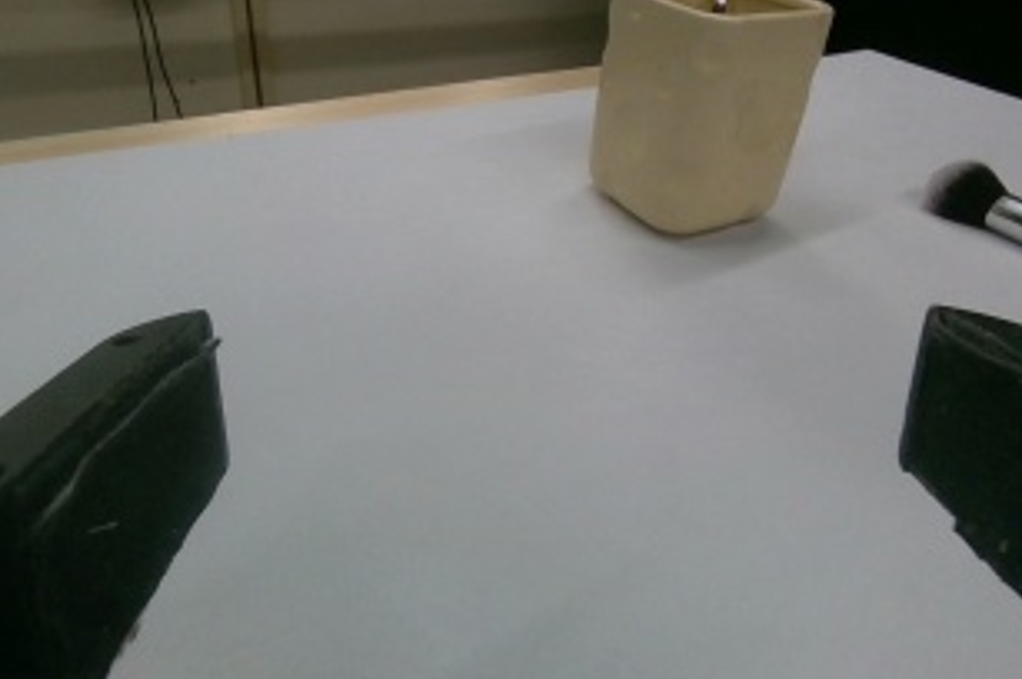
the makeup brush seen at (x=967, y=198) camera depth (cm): 39
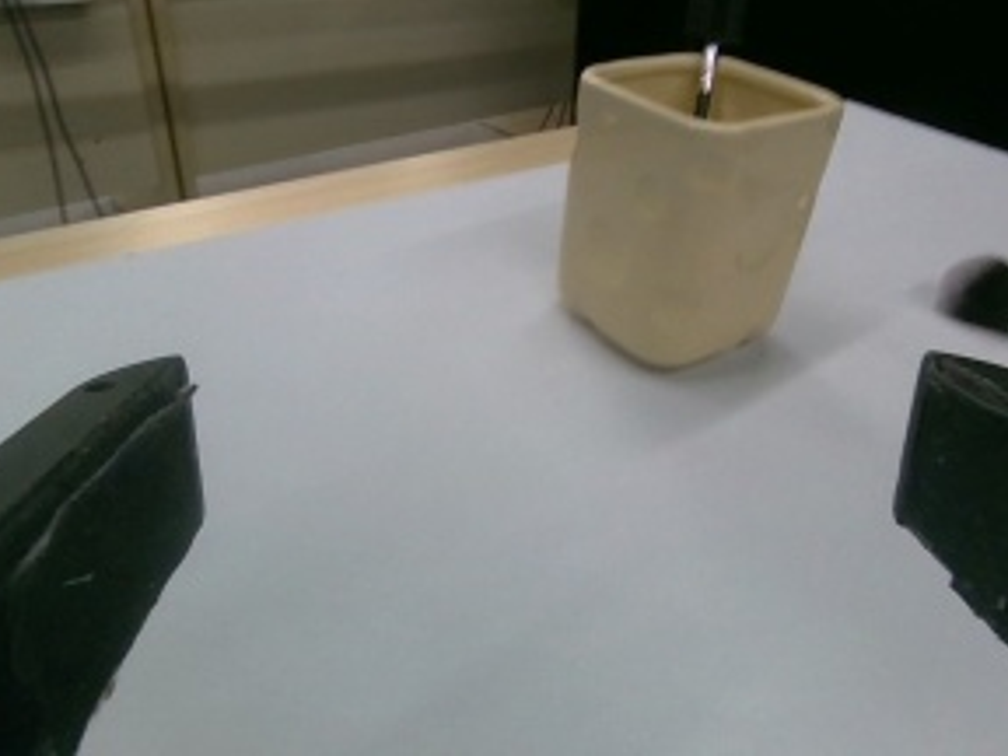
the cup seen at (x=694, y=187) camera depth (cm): 27
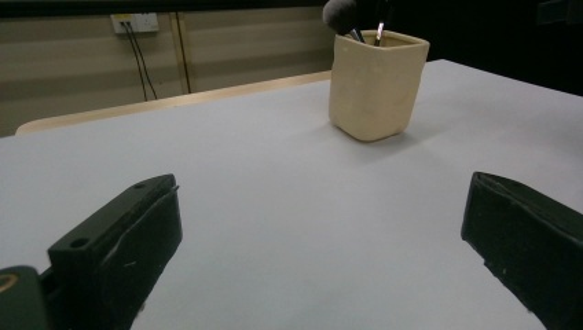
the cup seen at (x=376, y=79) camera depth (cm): 30
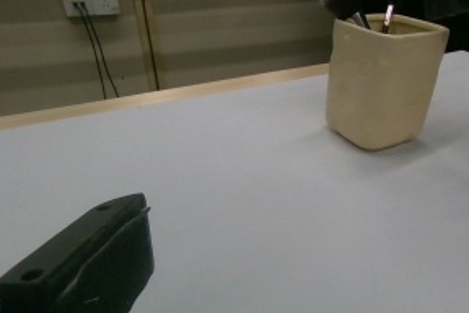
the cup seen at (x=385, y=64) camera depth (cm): 29
